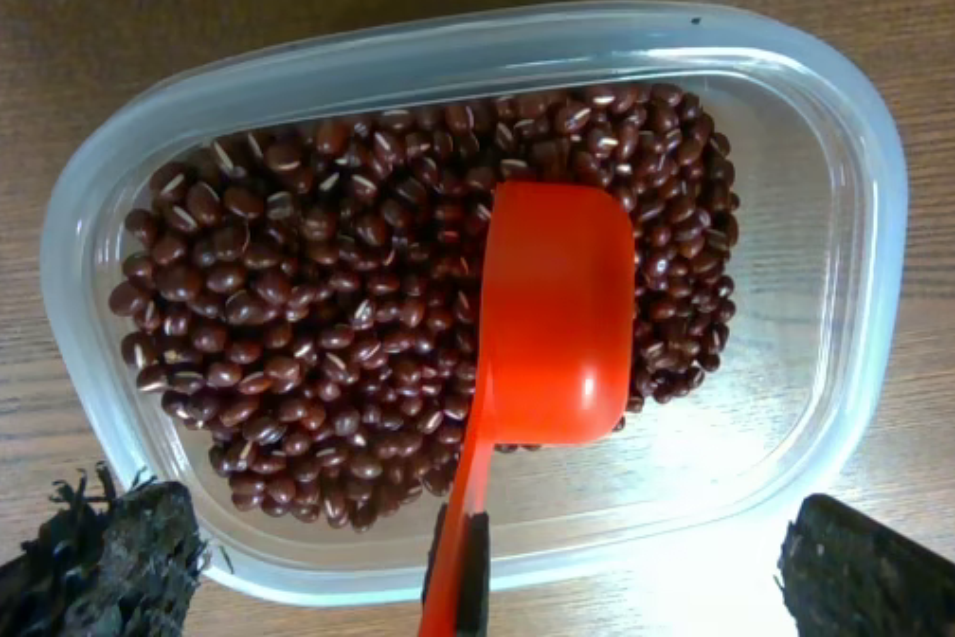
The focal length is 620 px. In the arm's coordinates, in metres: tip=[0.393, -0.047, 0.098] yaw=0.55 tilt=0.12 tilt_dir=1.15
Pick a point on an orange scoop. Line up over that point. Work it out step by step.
Orange scoop: pixel (554, 306)
Spot straight below the gripper: (485, 409)
Gap right in the image ≈ 0.014 m
Gap up in the image ≈ 0.022 m
Image right, in the arm's axes = (cos(yaw), sin(yaw)) = (cos(0.55), sin(0.55)) = (0.853, 0.523)
Image up, in the arm's axes = (-sin(yaw), cos(yaw)) = (-0.523, 0.853)
Move = gap right × image right + gap up × image up = 0.014 × (0.853, 0.523) + 0.022 × (-0.523, 0.853) = (0.000, 0.026) m
New position = tip + move = (0.393, -0.047) + (0.000, 0.026) = (0.393, -0.021) m
Distance to move = √(0.000² + 0.026²) = 0.026 m
Lined up to begin with (within 0.02 m)? 0.026 ≥ 0.02, so no
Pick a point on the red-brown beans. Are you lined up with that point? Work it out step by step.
Red-brown beans: pixel (300, 277)
Spot straight below the gripper: (485, 409)
Gap right in the image ≈ -0.036 m
Gap up in the image ≈ 0.025 m
Image right, in the arm's axes = (cos(yaw), sin(yaw)) = (cos(0.55), sin(0.55)) = (0.853, 0.523)
Image up, in the arm's axes = (-sin(yaw), cos(yaw)) = (-0.523, 0.853)
Move = gap right × image right + gap up × image up = -0.036 × (0.853, 0.523) + 0.025 × (-0.523, 0.853) = (-0.044, 0.002) m
New position = tip + move = (0.393, -0.047) + (-0.044, 0.002) = (0.349, -0.045) m
Distance to move = √((-0.044)² + 0.002²) = 0.044 m
Lined up (within 0.02 m)? 0.044 ≥ 0.02, so no
